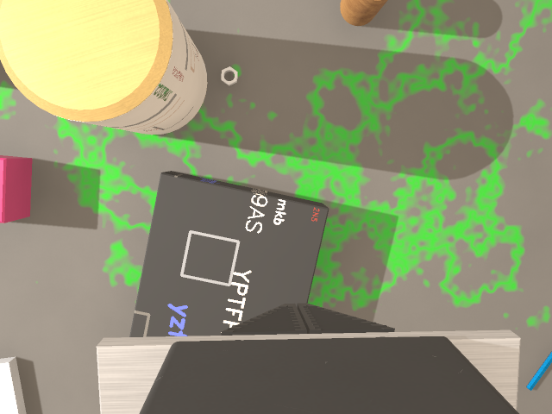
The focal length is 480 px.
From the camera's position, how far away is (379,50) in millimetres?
297

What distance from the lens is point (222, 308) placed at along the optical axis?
0.278m

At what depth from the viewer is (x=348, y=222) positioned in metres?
0.308

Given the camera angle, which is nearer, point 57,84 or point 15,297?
point 57,84

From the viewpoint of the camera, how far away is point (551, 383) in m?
0.324

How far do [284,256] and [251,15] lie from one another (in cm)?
14.8

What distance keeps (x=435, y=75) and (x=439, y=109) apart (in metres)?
0.021

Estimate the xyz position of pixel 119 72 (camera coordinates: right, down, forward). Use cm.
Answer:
(-5.8, -5.0, 17.6)

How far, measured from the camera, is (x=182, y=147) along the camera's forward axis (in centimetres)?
30.0

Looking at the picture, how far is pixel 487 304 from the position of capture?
317mm

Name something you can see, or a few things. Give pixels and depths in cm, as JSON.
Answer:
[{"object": "can", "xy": [104, 61], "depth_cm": 17.5}, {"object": "box", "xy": [223, 256], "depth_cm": 27.5}, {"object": "nut", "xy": [226, 71], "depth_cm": 29.2}]

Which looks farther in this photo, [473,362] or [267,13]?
[267,13]

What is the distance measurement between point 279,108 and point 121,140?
0.102 m

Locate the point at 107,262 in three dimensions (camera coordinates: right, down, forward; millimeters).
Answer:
(-109, 36, 306)

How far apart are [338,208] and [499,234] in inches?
4.25

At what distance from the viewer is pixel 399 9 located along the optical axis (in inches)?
11.61

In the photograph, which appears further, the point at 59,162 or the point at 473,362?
the point at 59,162

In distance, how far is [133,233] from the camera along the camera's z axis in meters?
0.305
